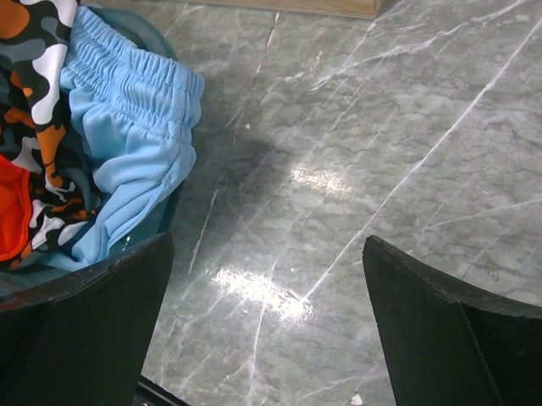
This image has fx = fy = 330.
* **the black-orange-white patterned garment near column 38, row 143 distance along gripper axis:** 12.4 centimetres
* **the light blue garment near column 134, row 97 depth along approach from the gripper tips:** 10.5 centimetres
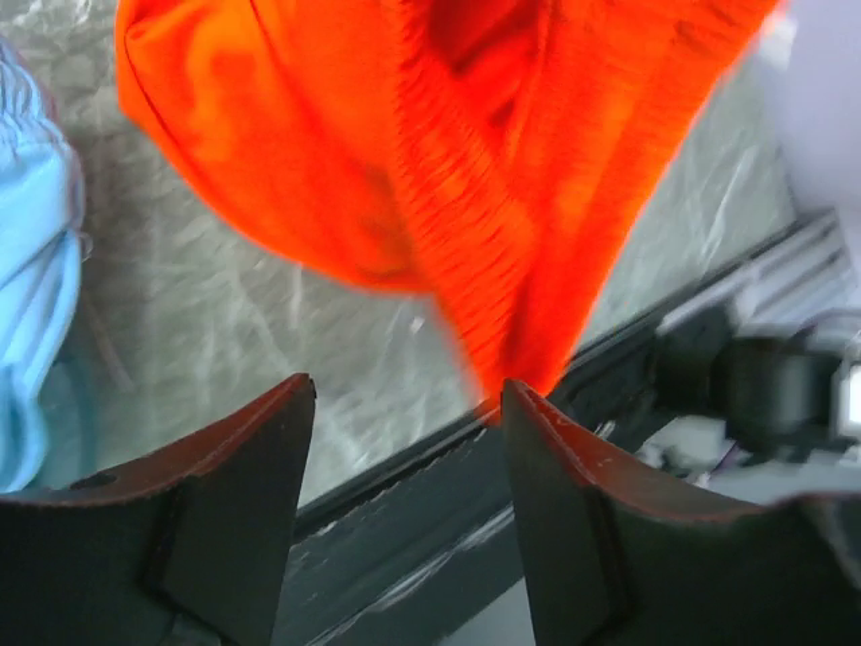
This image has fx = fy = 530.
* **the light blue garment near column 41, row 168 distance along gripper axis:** 8.5 centimetres
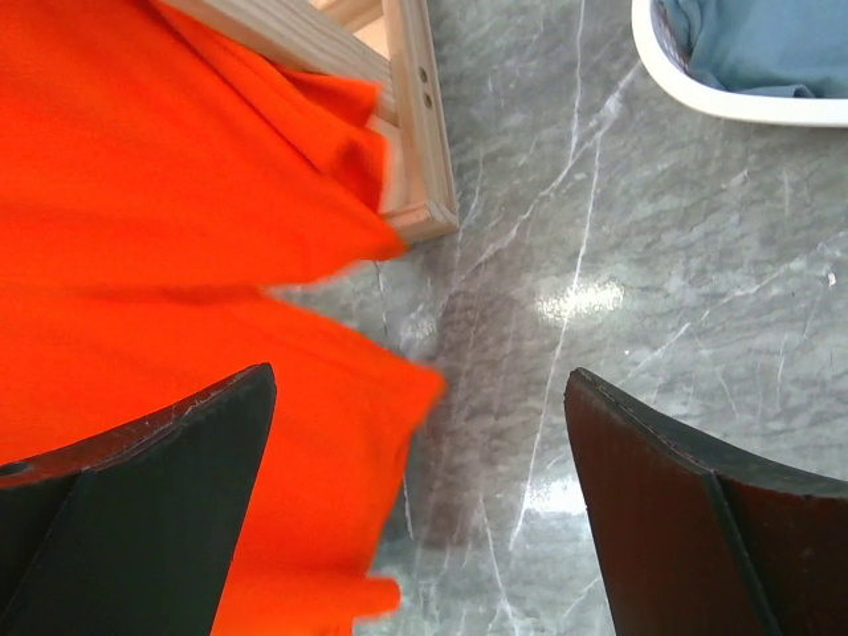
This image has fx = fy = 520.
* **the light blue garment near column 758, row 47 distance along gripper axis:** 22.4 centimetres
